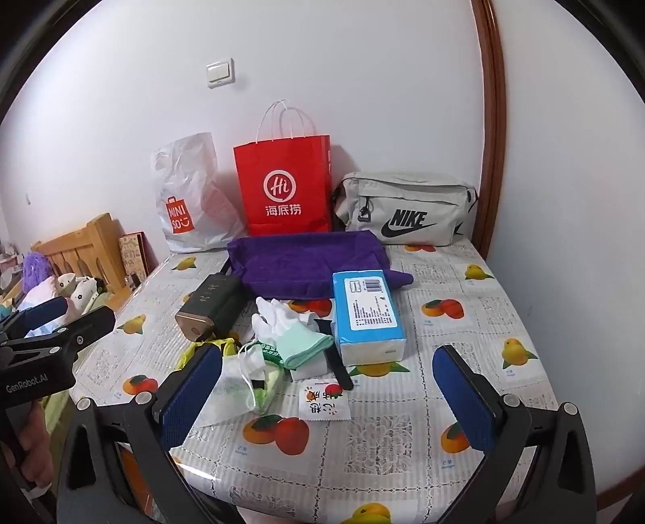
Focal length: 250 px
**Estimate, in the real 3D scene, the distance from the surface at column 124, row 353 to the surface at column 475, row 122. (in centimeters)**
Estimated: 105.5 centimeters.

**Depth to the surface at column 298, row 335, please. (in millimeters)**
324 millimeters from the camera.

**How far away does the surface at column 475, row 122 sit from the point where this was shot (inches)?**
Close to 21.5 inches.

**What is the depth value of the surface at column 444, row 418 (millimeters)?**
About 252 millimeters from the camera.

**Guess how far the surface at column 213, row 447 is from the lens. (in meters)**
About 0.231 meters.

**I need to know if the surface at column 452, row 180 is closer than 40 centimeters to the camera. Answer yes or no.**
No

